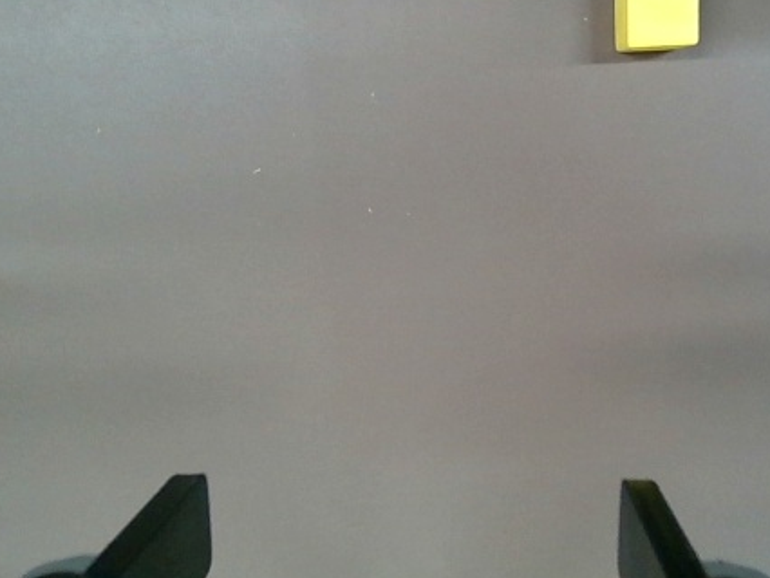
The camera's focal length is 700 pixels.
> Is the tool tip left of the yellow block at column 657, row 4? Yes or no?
Yes.
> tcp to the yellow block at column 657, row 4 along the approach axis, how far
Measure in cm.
34
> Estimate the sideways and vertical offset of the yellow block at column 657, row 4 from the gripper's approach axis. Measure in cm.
15 right and 19 up
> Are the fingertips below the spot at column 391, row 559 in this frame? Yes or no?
No.
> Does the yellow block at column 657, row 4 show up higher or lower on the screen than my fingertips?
Higher.
